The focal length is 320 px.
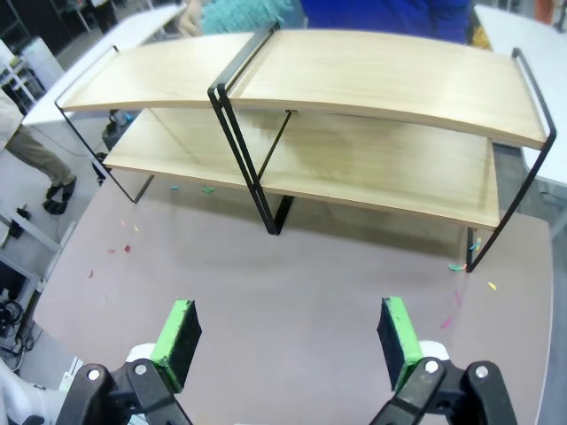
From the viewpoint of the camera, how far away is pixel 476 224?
41.7cm

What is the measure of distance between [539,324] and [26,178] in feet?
13.09

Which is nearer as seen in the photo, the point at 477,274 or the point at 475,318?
the point at 475,318

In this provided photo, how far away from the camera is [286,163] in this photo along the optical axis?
54.6 centimetres

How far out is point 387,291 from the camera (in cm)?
55.2

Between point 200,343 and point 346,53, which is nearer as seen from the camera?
point 346,53

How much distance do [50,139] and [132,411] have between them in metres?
3.92

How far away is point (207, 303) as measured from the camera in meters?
0.61

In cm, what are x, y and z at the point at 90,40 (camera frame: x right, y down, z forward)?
(-331.5, -305.1, 414.7)

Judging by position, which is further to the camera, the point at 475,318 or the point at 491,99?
the point at 475,318

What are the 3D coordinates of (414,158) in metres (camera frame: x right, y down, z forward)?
(0.219, -0.101, 0.502)

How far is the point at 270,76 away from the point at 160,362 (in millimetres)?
373

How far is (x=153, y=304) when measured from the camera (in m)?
0.63

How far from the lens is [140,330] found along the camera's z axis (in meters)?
0.60

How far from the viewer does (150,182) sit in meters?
0.82

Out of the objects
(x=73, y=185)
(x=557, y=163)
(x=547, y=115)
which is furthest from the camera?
(x=73, y=185)

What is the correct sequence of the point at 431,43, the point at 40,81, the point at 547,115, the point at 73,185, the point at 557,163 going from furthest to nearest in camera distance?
the point at 40,81
the point at 73,185
the point at 557,163
the point at 431,43
the point at 547,115

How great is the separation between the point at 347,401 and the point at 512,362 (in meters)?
0.31

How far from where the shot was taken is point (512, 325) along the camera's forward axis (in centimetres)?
45.7

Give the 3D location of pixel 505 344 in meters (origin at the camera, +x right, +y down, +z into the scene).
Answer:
(0.398, 0.228, 0.444)

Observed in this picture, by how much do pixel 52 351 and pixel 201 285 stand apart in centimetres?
172.9

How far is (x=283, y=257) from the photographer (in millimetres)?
632

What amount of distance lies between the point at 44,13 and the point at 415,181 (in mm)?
6422
